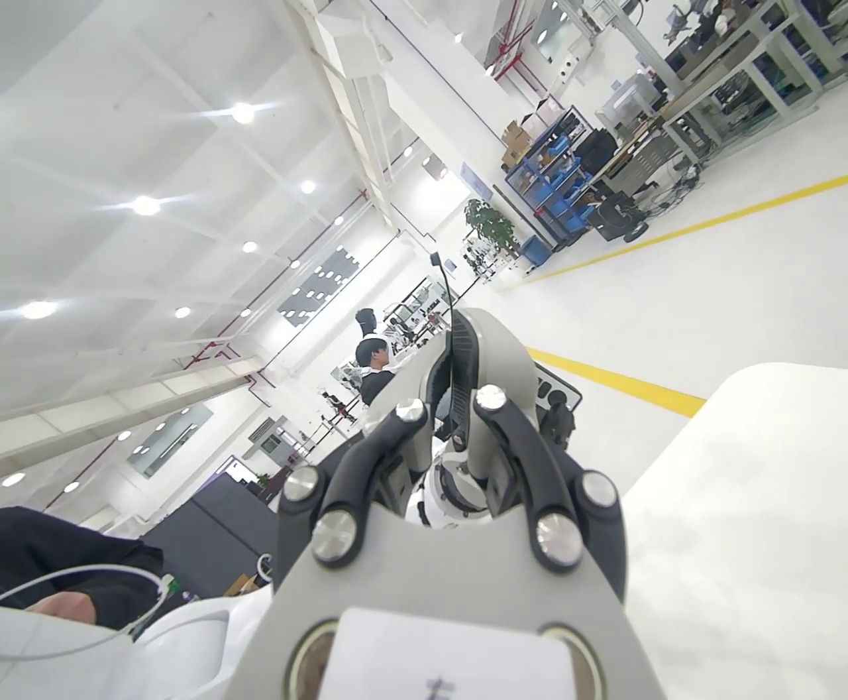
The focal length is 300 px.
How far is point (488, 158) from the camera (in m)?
4.750
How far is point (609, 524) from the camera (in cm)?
6.2
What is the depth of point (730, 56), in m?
2.503
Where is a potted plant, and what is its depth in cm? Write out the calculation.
Pixel: (490, 225)
Edge pixels: (466, 206), (515, 242)
Size in the image = √((515 − 466)² + (242 − 206)²) = 61 px
Real size ≈ 120.1 cm
Depth = focal length × real size / size in the image = 300 × 120.1 / 61 = 590.7 cm
